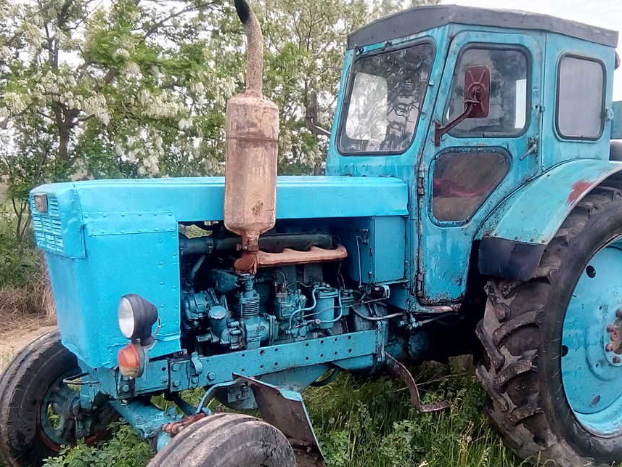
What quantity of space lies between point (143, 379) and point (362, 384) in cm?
192

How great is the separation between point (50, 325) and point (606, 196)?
577 centimetres

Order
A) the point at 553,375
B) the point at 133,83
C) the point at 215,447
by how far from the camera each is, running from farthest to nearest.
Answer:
the point at 133,83
the point at 553,375
the point at 215,447

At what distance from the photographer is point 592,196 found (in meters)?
3.35

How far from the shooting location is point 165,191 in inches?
104

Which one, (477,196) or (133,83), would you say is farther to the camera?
(133,83)

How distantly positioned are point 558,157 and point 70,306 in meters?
2.69

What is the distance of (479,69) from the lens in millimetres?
2867

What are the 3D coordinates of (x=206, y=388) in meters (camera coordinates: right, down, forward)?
(-0.58, 0.87, 3.54)

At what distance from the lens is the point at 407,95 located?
3.44 meters

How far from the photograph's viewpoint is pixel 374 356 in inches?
133

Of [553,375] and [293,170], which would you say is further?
[293,170]

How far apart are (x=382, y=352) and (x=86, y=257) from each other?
5.40 ft

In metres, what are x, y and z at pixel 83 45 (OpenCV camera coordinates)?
(-2.50, -2.07, 7.26)

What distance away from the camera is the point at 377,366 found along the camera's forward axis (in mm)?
3475

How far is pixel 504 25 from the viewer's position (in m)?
3.34

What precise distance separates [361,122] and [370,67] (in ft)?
1.07

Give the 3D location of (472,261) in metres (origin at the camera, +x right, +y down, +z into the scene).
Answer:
(0.91, 0.16, 3.46)

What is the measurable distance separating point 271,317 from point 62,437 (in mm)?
1406

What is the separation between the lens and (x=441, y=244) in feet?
10.9

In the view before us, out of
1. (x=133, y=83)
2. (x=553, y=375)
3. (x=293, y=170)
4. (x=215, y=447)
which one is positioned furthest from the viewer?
(x=293, y=170)

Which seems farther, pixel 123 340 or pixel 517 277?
pixel 517 277

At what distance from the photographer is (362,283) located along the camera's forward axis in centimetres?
329
